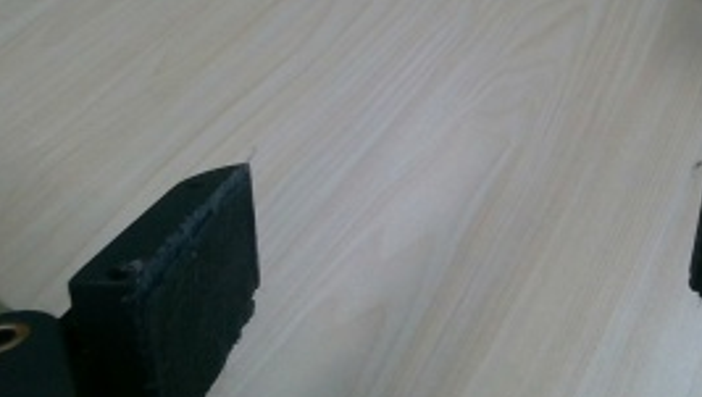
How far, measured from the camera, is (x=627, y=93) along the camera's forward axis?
1.025 ft

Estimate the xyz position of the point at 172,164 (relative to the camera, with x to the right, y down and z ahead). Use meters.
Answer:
(-0.089, -0.018, 0.303)

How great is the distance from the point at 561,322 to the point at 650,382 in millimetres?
44

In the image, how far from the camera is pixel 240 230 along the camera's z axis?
0.308 feet

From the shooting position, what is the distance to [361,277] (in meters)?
0.27

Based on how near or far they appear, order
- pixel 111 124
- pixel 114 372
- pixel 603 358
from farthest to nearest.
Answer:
pixel 111 124
pixel 603 358
pixel 114 372

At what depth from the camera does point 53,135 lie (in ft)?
1.04

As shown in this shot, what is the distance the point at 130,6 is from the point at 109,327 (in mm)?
343

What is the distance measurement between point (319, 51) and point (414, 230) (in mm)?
130

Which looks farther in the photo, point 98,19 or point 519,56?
point 98,19

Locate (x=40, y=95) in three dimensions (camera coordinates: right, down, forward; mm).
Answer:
(-167, -57, 330)

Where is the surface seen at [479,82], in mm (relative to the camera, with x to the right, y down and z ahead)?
(75, -67, 321)

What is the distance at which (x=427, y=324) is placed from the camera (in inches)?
9.96

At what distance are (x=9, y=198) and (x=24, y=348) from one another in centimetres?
26.7

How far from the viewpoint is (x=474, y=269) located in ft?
0.87

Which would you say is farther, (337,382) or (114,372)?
(337,382)

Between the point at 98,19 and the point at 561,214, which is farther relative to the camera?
the point at 98,19

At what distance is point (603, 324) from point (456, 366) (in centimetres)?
7.0

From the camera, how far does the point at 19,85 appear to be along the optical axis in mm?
336

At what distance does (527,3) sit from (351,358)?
9.82 inches

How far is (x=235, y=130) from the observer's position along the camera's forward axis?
312 mm

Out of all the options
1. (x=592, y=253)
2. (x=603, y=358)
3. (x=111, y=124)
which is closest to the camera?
(x=603, y=358)

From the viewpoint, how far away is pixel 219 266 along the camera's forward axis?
0.285 feet
